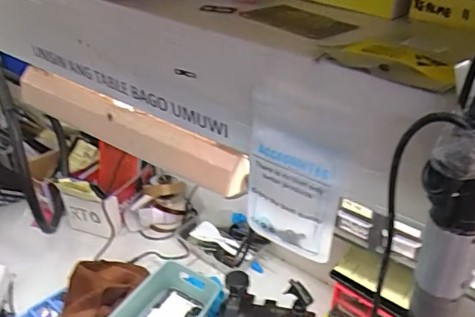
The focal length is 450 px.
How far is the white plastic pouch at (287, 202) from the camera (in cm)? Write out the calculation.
Endpoints: (255, 126), (325, 262)
Physical span ≈ 11.9 cm
Span in pixels = √((325 − 255)² + (262 − 126)²) = 153 px
Depth = focal length × physical span ÷ span in pixels = 450 × 11.9 ÷ 153 = 35.0 cm
